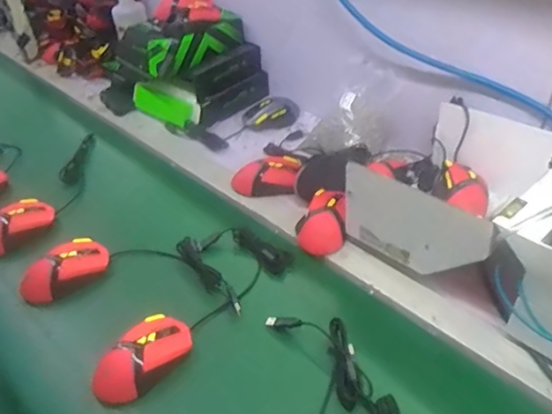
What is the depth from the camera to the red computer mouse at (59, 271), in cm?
74.6
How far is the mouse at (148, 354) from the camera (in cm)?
61.3
